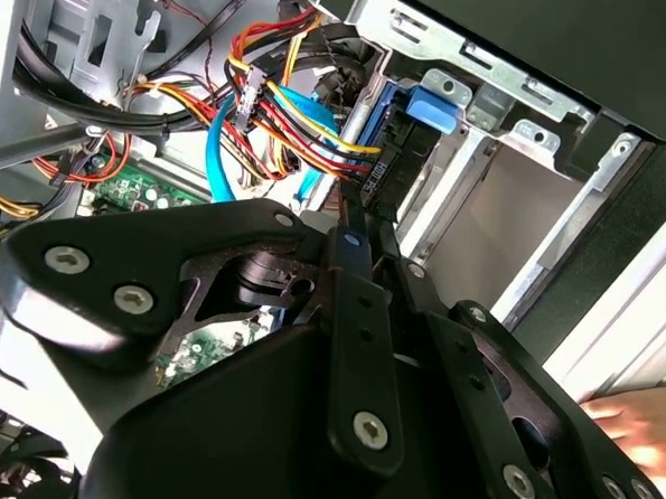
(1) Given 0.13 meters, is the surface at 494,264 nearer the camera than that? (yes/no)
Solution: No.
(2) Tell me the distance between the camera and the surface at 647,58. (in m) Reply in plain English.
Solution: That's 0.126 meters.
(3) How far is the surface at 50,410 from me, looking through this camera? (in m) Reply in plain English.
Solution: It's about 0.068 meters away.
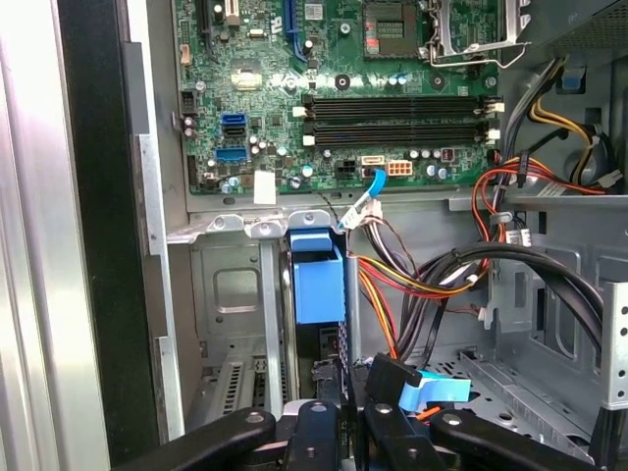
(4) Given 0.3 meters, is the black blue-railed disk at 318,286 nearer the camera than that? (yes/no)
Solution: Yes.
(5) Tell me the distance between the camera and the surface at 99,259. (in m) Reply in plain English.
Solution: That's 0.138 meters.
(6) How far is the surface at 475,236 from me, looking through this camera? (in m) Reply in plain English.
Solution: It's about 0.331 meters away.
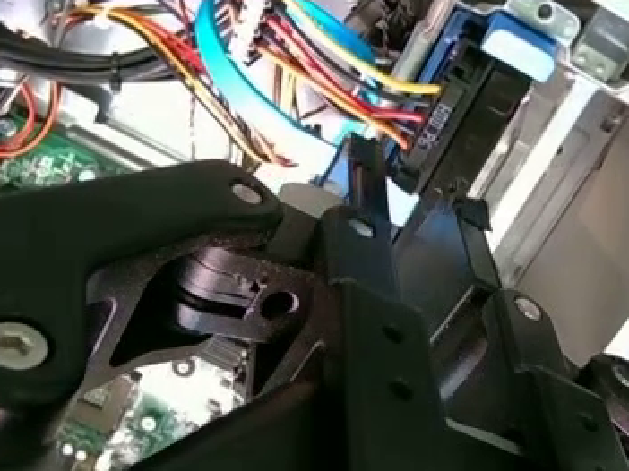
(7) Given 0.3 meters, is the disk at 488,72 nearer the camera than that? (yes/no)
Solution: Yes.
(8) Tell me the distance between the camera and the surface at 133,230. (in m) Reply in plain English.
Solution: That's 0.092 meters.
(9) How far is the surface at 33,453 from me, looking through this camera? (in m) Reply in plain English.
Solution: It's about 0.070 meters away.
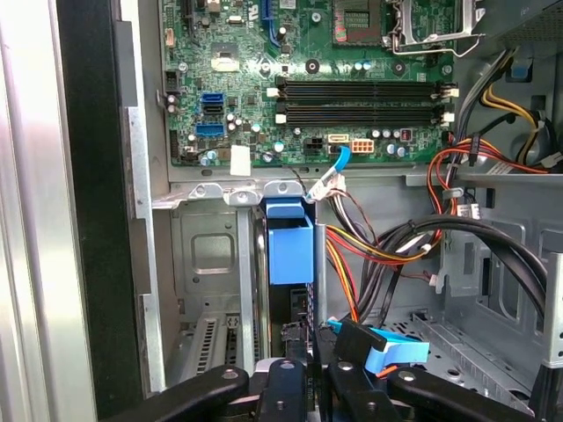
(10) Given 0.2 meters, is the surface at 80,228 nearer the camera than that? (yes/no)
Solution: Yes.
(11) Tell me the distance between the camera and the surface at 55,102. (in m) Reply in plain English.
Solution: That's 0.287 meters.
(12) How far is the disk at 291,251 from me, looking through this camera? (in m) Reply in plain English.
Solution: It's about 0.159 meters away.
